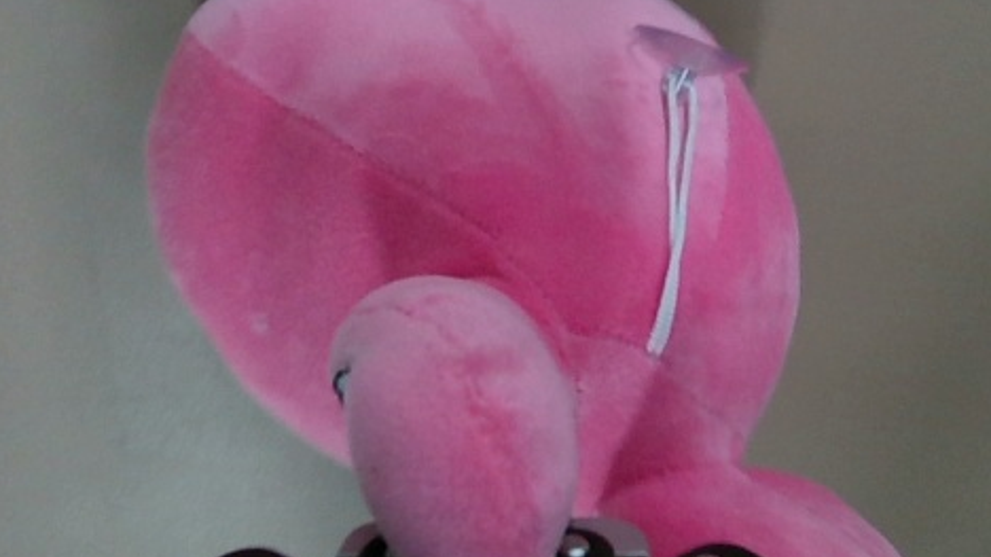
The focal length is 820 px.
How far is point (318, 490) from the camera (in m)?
0.333
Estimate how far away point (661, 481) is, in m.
0.182
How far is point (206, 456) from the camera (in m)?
0.312
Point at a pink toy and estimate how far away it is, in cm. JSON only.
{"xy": [473, 200], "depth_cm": 17.7}
